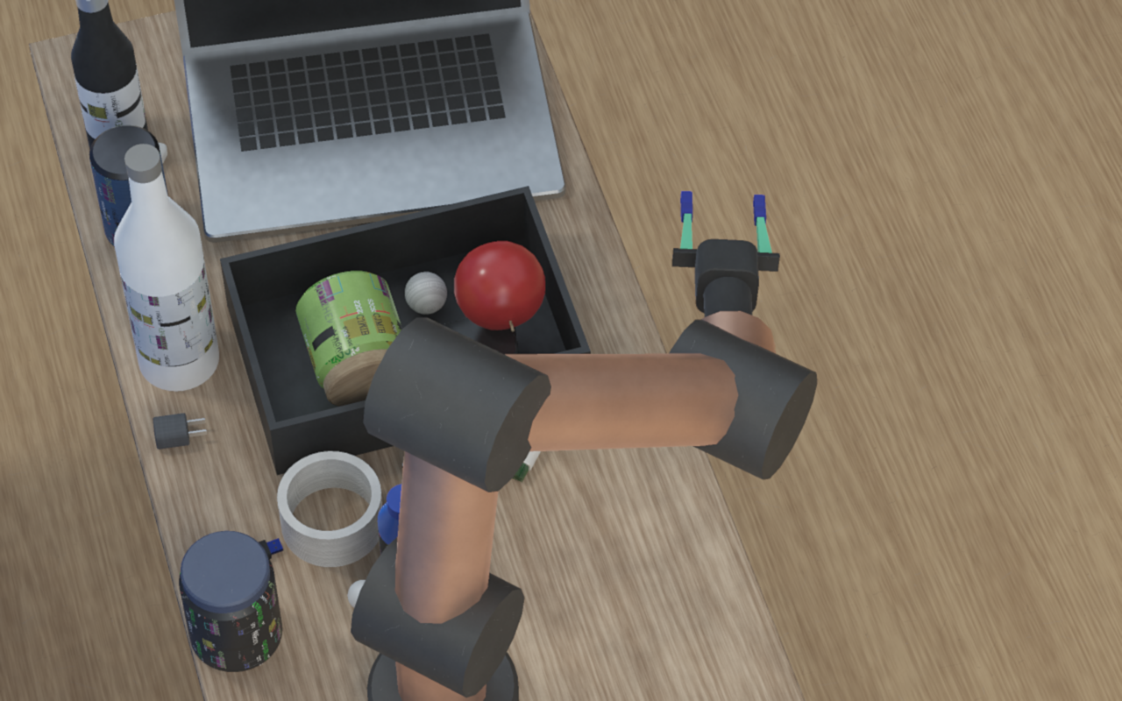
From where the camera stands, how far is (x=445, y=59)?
3.01m

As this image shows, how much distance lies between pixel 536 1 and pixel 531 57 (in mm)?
1082

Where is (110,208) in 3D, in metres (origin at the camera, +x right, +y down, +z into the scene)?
(-0.426, -0.135, 2.835)

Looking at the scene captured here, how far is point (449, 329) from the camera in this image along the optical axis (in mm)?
2301

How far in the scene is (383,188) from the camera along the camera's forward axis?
2921 mm

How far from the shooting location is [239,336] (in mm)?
2781

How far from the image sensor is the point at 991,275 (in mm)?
3817

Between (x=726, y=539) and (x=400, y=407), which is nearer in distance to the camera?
(x=400, y=407)

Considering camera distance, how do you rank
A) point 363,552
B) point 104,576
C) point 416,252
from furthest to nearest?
point 104,576, point 416,252, point 363,552

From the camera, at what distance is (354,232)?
281.1 cm

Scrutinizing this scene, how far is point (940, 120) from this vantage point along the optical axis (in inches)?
156.02

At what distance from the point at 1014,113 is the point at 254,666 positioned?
1709mm

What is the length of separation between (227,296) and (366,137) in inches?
9.64

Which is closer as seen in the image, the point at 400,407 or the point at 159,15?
the point at 400,407

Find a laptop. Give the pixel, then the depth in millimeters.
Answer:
[361,109], 2976 millimeters

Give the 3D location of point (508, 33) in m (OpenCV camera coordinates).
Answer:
(-0.053, -0.321, 3.035)

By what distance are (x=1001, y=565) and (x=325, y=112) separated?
108.2 centimetres

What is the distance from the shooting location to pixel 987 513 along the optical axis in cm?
361.2
